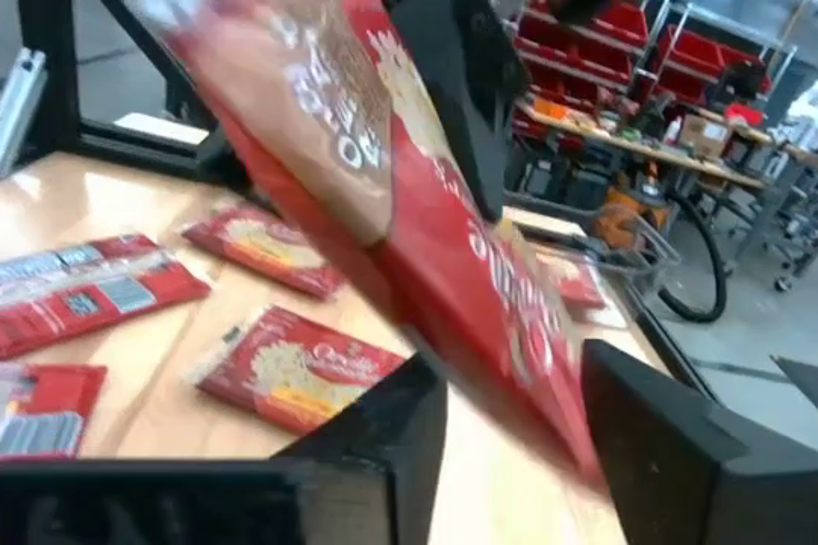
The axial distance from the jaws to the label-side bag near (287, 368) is 0.221 meters.
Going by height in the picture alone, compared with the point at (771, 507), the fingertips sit higher.
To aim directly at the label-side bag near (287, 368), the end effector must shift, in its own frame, down.
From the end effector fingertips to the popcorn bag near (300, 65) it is 0.071 meters.
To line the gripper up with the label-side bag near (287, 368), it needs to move 0.145 meters left.
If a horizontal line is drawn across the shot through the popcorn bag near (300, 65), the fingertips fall below it.
